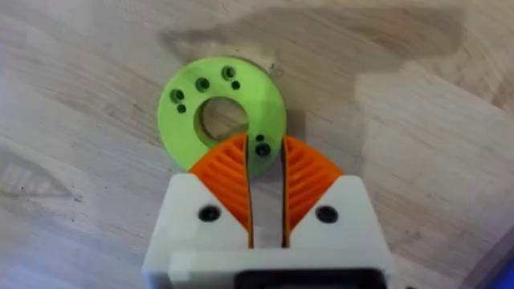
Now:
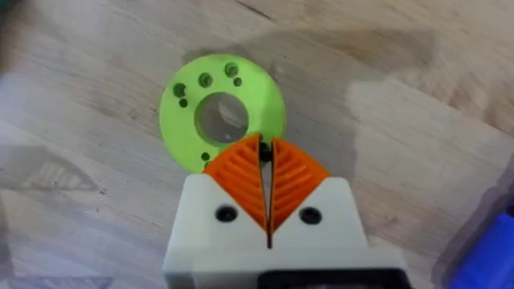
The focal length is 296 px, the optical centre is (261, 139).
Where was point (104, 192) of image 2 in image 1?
[80, 199]
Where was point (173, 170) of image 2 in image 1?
[159, 176]
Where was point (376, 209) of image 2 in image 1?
[396, 223]
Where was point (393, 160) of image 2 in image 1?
[419, 168]
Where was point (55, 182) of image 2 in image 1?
[22, 187]
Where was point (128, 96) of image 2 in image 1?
[103, 88]
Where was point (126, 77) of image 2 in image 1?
[100, 65]
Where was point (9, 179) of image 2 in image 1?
out of view
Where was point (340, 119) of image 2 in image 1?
[358, 118]
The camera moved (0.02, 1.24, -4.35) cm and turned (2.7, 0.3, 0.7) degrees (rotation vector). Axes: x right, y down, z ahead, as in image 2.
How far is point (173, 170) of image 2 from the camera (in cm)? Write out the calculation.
In image 1: (159, 176)
Lens distortion: small
Corrected for the turn = (159, 176) rotated by (-2.7, -0.3, -0.7) degrees = (157, 192)
Disparity in y = 192 - 170 = 22 px
Pixels from centre = 192 - 139 = 53 px
Depth = (focal length × move down - pixels from centre × move ahead) / disparity = (296 × 1.24 - 53 × (-4.35)) / 22 = (367.04 - (-230.55)) / 22 = 597.59 / 22 = 27.2 cm
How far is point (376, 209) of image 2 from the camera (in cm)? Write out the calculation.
In image 1: (396, 223)
Lens distortion: small
Corrected for the turn = (396, 223) rotated by (-2.7, -0.3, -0.7) degrees = (397, 236)
Disparity in y = 236 - 209 = 27 px
Pixels from centre = 236 - 139 = 97 px
Depth = (focal length × move down - pixels from centre × move ahead) / disparity = (296 × 1.24 - 97 × (-4.35)) / 27 = (367.04 - (-421.95)) / 27 = 788.99 / 27 = 29.2 cm
